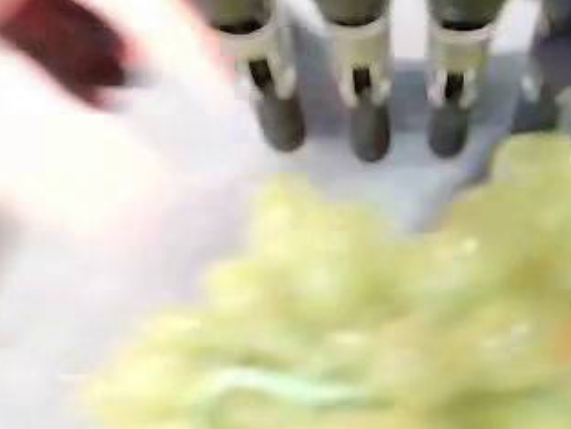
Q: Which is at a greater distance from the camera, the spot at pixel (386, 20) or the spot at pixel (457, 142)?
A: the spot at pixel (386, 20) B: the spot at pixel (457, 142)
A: B
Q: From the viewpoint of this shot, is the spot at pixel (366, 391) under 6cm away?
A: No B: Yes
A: A
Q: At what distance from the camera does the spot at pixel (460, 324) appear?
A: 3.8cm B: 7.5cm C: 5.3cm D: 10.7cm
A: D
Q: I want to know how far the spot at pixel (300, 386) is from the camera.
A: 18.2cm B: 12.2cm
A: B
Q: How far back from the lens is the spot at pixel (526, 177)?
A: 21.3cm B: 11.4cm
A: B
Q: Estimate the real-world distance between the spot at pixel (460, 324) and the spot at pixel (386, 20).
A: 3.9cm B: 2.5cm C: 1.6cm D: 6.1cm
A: D
